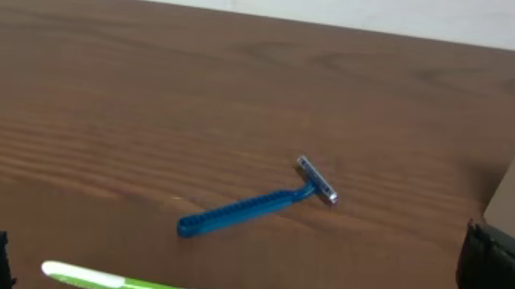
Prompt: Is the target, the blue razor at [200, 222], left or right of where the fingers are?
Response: left

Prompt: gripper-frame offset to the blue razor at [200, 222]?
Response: Left 1.4 cm / down 14.3 cm / forward 16.6 cm

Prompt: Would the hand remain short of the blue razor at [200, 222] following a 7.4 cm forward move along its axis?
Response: Yes

